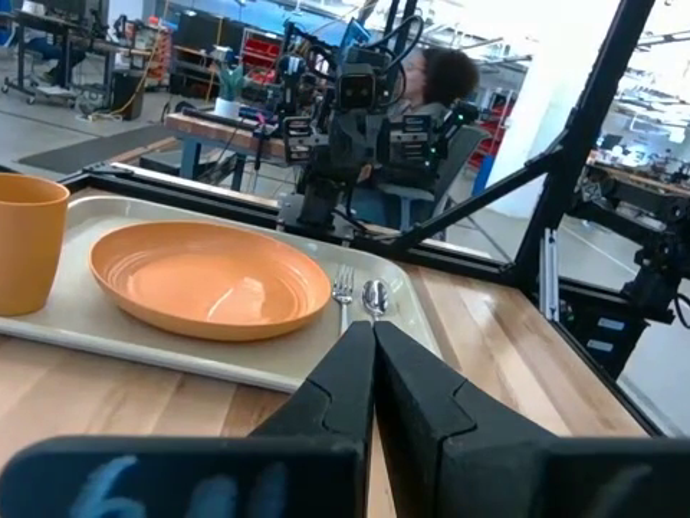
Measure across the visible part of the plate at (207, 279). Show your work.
Actual size ≈ 23.6 cm
Edges: (91, 261), (327, 300)
Apparent size = √((327 − 91)² + (300 − 261)²) = 239 px
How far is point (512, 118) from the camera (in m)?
4.73
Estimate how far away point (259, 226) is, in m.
0.76
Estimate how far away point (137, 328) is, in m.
0.41
